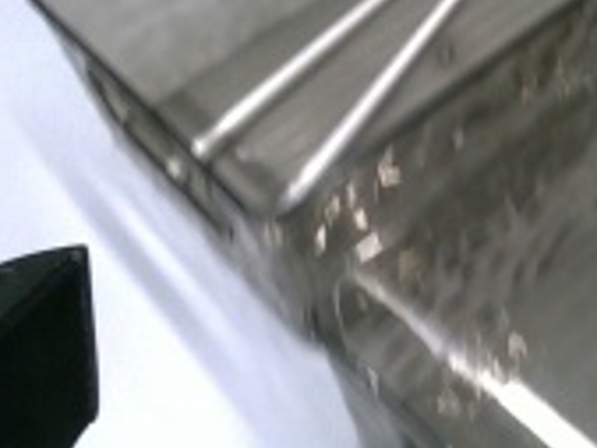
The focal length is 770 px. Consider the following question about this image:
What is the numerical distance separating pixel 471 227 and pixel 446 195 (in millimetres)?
22

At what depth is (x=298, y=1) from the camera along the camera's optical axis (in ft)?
1.178

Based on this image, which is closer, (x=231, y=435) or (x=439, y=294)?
(x=439, y=294)

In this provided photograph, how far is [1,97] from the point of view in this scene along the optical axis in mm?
373

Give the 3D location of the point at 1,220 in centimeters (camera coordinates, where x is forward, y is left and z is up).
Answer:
(32.5, 12.0, 0.2)

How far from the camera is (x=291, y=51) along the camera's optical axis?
0.346 metres

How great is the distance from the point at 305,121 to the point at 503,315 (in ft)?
0.397

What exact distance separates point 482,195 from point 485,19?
164 millimetres

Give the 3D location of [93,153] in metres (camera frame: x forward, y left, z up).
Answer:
(0.337, 0.086, 0.030)

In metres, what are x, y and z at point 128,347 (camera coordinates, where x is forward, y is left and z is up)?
(0.274, 0.058, -0.043)

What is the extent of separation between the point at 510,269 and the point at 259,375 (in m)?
0.089

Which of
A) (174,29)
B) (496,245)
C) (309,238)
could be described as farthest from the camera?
(174,29)

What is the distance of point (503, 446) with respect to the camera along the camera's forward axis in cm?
22.2

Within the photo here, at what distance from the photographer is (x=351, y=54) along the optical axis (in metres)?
0.337

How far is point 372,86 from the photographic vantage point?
12.72 inches

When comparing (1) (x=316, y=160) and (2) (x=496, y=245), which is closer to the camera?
(2) (x=496, y=245)

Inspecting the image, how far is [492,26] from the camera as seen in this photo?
1.085 ft

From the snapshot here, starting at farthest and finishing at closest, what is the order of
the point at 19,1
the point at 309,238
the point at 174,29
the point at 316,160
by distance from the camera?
the point at 19,1, the point at 174,29, the point at 316,160, the point at 309,238

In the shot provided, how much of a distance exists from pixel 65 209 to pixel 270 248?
14.5 cm

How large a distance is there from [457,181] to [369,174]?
0.084 ft

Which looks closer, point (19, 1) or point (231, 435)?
point (231, 435)

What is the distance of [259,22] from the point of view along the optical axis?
1.161 feet

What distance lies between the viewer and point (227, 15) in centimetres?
34.2
